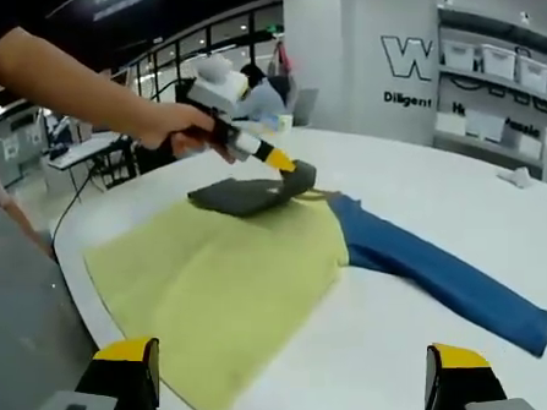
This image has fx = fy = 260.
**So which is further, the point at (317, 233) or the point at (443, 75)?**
The point at (443, 75).

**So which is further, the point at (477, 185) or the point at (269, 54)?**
The point at (269, 54).

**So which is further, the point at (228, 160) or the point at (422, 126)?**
The point at (422, 126).

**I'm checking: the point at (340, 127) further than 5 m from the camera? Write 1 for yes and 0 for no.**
0

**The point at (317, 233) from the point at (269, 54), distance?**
3.88 m.

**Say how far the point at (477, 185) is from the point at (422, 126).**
2.07 m.

